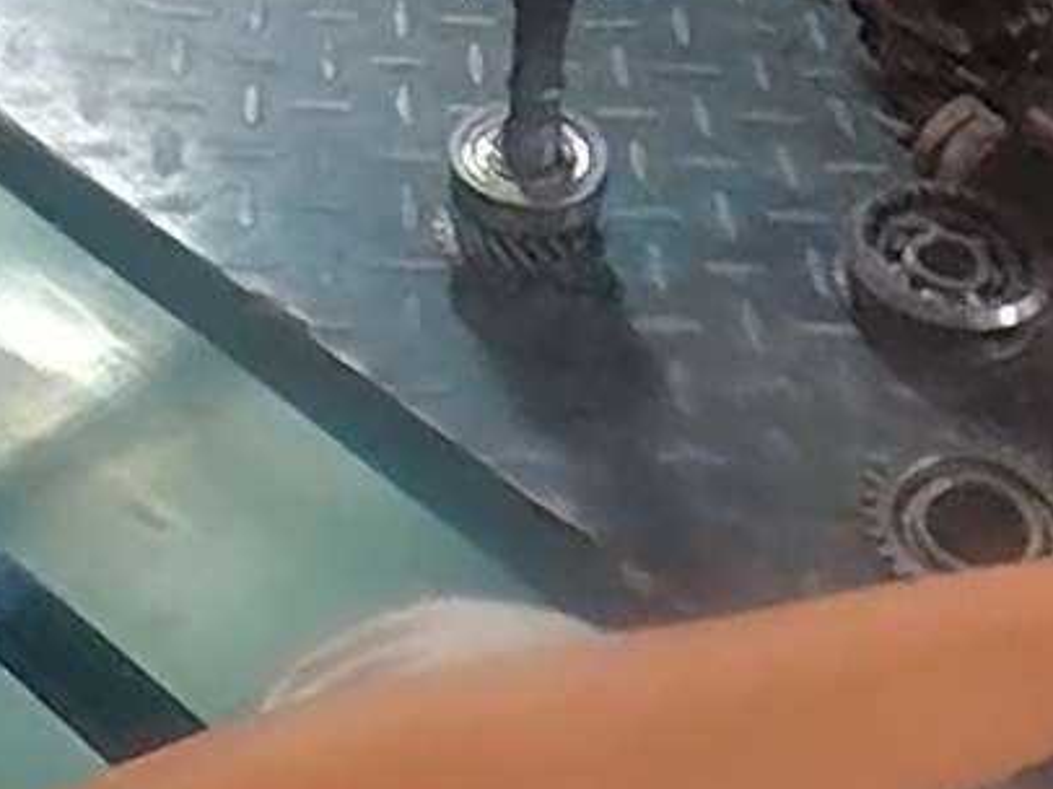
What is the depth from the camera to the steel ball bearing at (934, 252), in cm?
62.0
